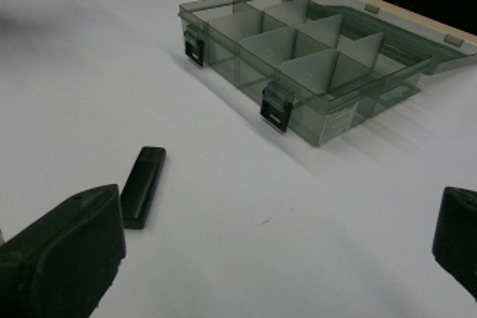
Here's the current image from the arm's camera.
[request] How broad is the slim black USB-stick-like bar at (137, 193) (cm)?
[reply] 1.6
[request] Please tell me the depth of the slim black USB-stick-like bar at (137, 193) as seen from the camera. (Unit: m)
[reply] 0.183
